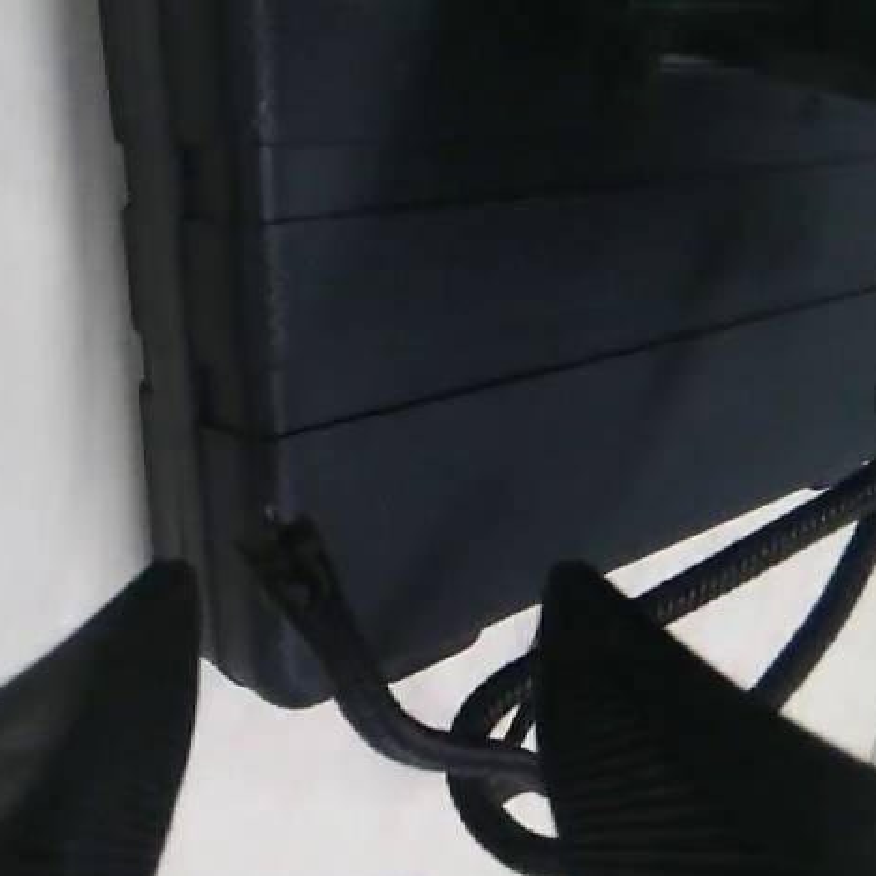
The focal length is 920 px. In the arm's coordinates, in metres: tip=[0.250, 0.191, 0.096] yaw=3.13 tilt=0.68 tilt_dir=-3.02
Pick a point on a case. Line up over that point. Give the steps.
Case: pixel (537, 319)
Where the gripper would land: (58, 473)
Gap right in the image ~ 0.087 m
Gap up in the image ~ 0.031 m
Image right, in the arm's axes = (cos(yaw), sin(yaw)) = (cos(3.13), sin(3.13)) = (-1.000, 0.012)
Image up, in the arm's axes = (-sin(yaw), cos(yaw)) = (-0.012, -1.000)
Move = gap right * image right + gap up * image up = 0.087 * (-1.000, 0.012) + 0.031 * (-0.012, -1.000) = (-0.087, -0.030) m
Goal = tip + move = (0.250, 0.191) + (-0.087, -0.030) = (0.163, 0.161) m
Length of the move = sqrt((-0.087)**2 + (-0.030)**2) = 0.092 m
Lined up already (within 0.02 m)? 0.092 >= 0.02, so no
